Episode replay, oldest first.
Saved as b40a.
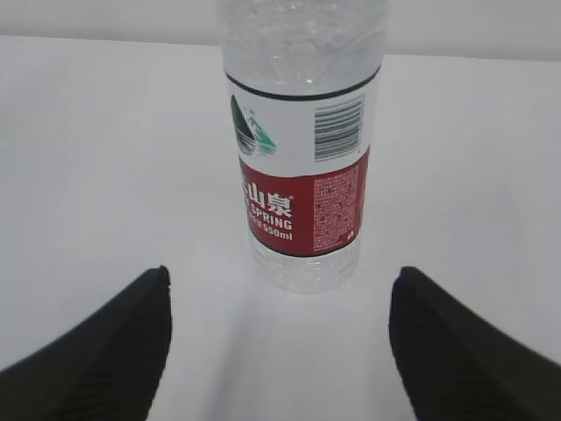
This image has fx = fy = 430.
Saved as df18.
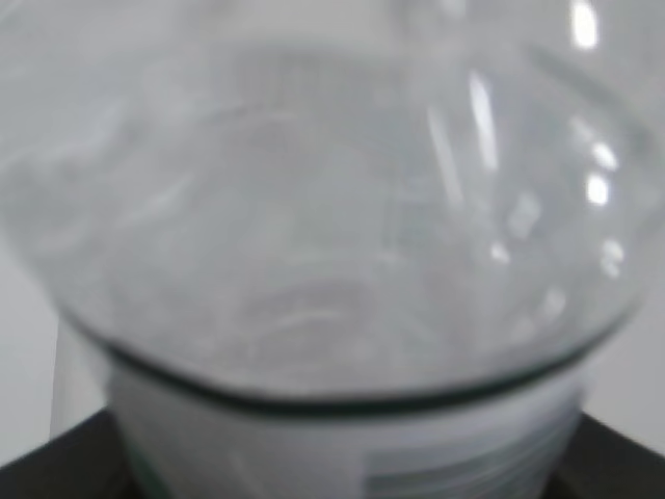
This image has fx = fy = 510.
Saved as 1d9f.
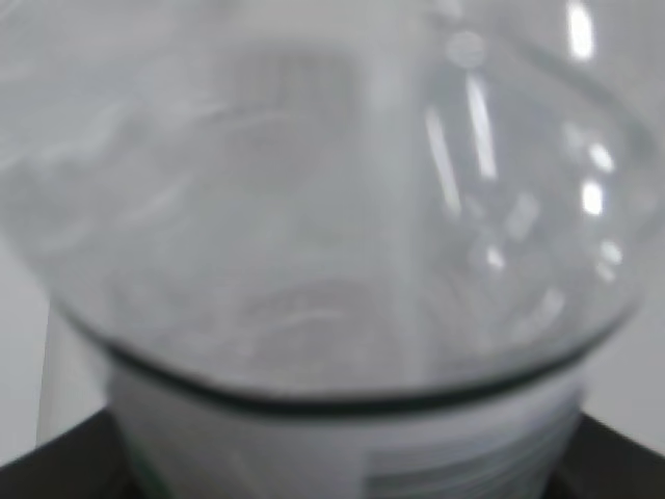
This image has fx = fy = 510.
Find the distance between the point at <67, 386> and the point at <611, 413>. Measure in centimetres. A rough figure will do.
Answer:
Roughly 40 cm.
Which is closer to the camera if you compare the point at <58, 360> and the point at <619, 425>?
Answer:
The point at <619, 425>.
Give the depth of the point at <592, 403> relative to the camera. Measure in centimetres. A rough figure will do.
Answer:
Roughly 33 cm.
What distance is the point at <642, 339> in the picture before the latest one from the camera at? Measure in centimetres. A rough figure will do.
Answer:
Roughly 34 cm.
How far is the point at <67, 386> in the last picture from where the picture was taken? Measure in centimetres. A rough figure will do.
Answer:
Roughly 41 cm.
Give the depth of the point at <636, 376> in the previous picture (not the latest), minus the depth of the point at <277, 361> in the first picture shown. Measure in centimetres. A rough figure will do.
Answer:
12 cm.
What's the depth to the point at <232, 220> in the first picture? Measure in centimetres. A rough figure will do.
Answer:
Roughly 28 cm.
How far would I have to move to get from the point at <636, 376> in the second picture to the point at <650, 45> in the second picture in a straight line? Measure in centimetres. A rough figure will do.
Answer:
Roughly 25 cm.
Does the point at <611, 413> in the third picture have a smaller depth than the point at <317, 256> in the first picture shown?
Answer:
Nope.
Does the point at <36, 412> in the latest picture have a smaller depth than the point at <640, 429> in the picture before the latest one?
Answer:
Nope.
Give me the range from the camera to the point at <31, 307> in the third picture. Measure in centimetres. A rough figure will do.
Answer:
Roughly 42 cm.
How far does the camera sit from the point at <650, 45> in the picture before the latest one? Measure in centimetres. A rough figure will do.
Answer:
Roughly 39 cm.
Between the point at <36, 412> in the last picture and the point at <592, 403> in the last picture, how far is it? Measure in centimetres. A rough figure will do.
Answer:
Roughly 40 cm.
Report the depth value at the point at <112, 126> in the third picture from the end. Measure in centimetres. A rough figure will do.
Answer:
Roughly 37 cm.
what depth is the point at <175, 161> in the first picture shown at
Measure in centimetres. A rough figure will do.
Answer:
Roughly 33 cm.
